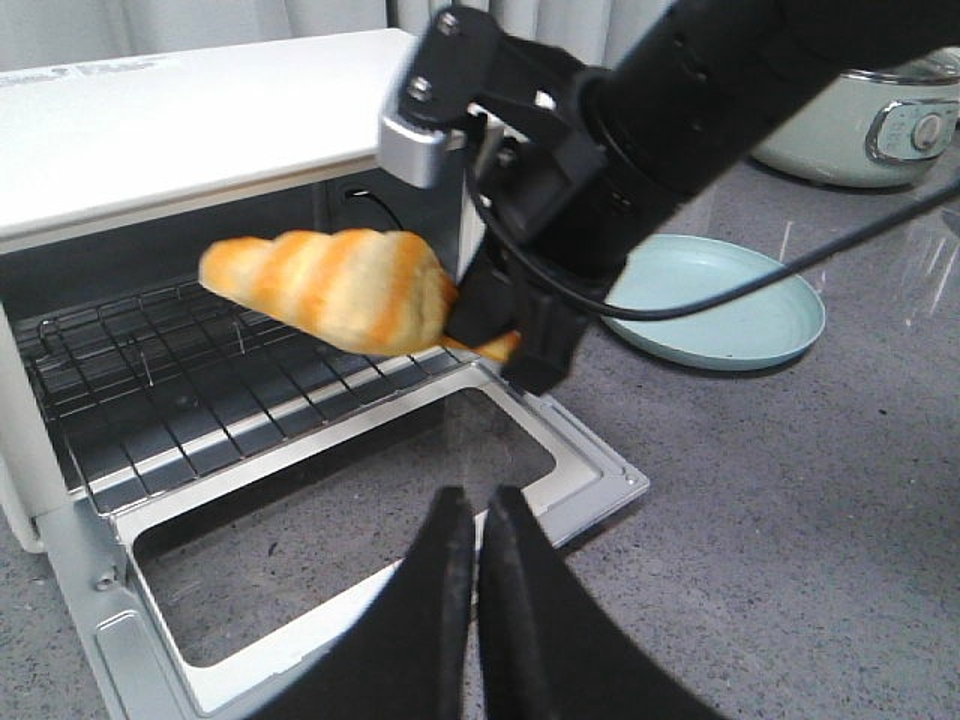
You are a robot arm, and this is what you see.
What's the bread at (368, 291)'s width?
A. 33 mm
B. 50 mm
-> B. 50 mm
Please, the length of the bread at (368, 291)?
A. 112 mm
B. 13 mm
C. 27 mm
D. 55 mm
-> A. 112 mm
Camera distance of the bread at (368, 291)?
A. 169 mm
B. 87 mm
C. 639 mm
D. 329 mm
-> D. 329 mm
